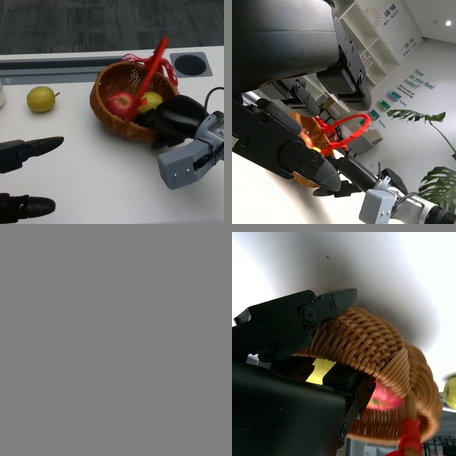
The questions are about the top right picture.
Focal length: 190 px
The scene depth at the leafy plant at <451, 172> is five feet.
The spot at <426, 128> has a depth from the camera of nine feet.
The spot at <391, 100> lies at roughly twelve feet from the camera.
The camera is separated from the spot at <424, 81> by eleven feet.
From the viewpoint of this photo, the spot at <280, 190> is one foot away.
The image puts the spot at <374, 24> at a depth of eleven feet.
The nearer to the camera, of the spot at <290, 142> and the spot at <387, 78>, is the spot at <290, 142>.
The real-world distance between the spot at <426, 128> and the leafy plant at <451, 172> is approximately five feet.
